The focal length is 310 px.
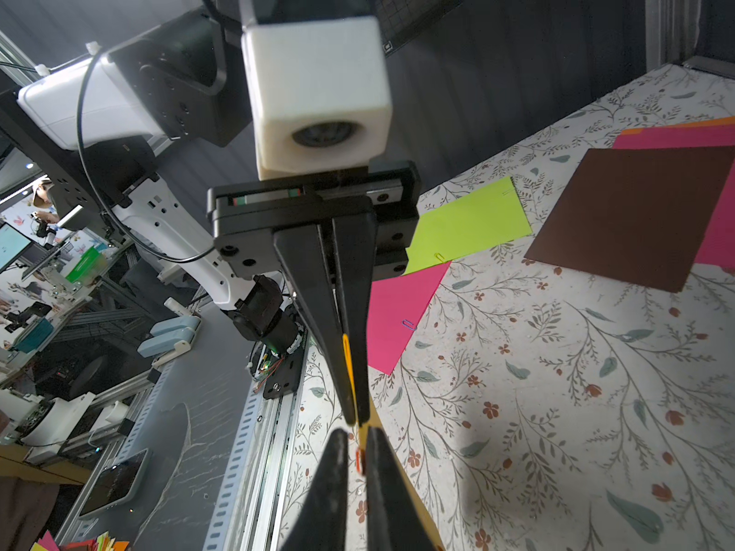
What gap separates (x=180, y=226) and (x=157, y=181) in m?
0.058

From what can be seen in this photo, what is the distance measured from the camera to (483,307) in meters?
0.413

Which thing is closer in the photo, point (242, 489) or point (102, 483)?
point (242, 489)

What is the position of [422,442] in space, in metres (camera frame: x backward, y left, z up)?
(-0.345, -0.060, -0.172)

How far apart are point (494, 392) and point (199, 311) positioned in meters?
0.880

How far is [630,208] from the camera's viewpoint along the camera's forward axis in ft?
1.266

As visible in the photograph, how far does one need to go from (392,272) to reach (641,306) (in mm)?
287

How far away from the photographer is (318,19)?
0.066 metres

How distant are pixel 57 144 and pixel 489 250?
1.759 feet

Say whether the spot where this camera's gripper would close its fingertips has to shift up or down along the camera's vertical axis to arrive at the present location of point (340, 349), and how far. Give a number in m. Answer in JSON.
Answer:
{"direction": "up", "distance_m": 0.021}

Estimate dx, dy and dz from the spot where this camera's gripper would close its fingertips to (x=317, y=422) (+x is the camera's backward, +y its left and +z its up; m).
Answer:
(-0.342, 0.070, -0.144)

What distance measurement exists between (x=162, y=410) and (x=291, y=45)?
0.824 meters

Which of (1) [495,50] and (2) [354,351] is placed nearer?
(2) [354,351]

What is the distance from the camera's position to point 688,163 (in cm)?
38.4

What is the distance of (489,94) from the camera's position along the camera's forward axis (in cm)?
60.5

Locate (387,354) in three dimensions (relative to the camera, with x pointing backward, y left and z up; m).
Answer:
(-0.447, -0.027, -0.105)

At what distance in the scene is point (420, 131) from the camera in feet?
2.135

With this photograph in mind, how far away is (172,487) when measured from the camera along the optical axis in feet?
1.653

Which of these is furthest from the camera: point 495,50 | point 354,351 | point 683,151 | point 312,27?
point 495,50

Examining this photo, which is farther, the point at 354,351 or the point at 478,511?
the point at 478,511

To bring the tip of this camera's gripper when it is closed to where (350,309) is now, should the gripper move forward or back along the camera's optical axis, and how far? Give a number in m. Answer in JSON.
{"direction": "forward", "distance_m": 0.033}

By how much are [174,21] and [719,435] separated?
1.499 feet

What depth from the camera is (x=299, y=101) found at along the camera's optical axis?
6.6 centimetres

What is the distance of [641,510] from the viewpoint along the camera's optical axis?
233mm

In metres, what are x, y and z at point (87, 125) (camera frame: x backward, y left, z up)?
(-0.287, 0.270, 0.134)

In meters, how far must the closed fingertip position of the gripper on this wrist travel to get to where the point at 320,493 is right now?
0.029

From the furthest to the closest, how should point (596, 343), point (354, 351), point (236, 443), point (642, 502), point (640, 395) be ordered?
point (236, 443) → point (596, 343) → point (640, 395) → point (642, 502) → point (354, 351)
